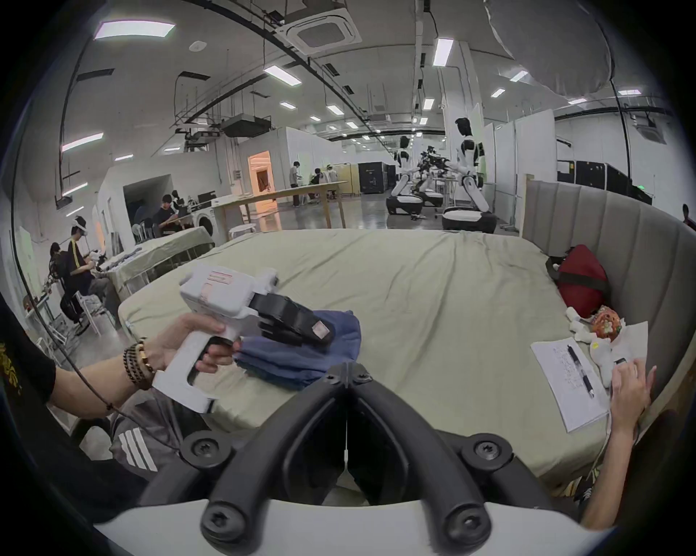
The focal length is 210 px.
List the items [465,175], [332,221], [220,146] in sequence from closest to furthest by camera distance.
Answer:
[465,175]
[332,221]
[220,146]

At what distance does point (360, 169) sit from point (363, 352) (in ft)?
27.19

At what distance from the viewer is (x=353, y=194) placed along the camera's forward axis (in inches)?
304.87

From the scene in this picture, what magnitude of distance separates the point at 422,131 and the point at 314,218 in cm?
616.4

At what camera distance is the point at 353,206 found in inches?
223.67

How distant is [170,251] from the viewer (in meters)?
1.51

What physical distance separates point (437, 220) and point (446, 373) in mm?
3477

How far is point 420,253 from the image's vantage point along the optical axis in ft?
2.59

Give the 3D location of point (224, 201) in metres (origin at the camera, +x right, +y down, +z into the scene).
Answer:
(-1.738, -1.076, 2.428)

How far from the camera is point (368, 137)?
6834 mm

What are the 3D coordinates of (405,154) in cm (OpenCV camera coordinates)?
(103.2, -225.2, 321.1)

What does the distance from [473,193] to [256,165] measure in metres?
7.57

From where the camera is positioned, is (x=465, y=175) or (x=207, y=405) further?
(x=465, y=175)

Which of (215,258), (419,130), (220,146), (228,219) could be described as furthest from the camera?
(419,130)

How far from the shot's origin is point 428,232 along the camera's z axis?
1071mm

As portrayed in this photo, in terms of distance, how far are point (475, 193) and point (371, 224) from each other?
5.952ft

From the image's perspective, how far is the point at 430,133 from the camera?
6.50 m

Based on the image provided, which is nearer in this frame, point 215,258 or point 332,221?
point 215,258

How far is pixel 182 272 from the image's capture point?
91.2cm

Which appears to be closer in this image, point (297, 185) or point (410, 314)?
point (410, 314)

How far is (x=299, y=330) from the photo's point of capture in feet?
0.86

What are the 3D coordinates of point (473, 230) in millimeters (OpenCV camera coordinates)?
(1515, -574, 2149)

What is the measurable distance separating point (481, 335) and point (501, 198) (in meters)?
3.80
